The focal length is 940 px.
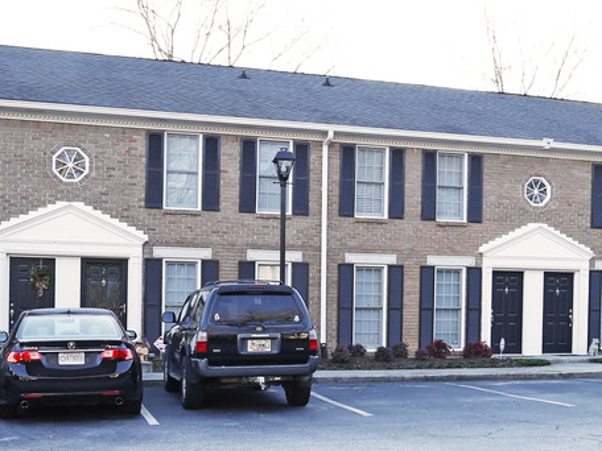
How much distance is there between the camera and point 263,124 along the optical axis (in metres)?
20.9

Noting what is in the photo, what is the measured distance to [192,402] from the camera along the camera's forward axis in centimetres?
1278

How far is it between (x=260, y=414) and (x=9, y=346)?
10.8 feet

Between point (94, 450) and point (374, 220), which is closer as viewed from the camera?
point (94, 450)

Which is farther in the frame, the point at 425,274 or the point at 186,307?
the point at 425,274

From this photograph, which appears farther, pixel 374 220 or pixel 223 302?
pixel 374 220

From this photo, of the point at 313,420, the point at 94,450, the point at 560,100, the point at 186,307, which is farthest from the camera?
the point at 560,100

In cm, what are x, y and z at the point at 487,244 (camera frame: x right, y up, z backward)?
(457, -47, -2260)

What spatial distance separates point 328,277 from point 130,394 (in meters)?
9.97

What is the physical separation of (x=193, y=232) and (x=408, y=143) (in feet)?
17.9

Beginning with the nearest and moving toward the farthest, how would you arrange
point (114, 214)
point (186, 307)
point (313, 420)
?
1. point (313, 420)
2. point (186, 307)
3. point (114, 214)

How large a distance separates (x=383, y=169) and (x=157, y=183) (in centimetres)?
524

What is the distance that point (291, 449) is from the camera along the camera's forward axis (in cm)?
983

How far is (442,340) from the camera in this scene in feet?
70.6

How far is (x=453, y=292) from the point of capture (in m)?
22.5

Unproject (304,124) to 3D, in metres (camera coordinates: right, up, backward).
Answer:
(0.09, 2.27, -20.97)

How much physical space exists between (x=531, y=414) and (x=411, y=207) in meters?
10.2

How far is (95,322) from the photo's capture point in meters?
12.5

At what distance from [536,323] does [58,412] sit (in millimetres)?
13696

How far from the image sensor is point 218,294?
1297 cm

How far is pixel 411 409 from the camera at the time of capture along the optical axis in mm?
13107

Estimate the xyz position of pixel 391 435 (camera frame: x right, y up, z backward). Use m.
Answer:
(1.04, -2.39, -10.66)

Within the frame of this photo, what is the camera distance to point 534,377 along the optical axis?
704 inches
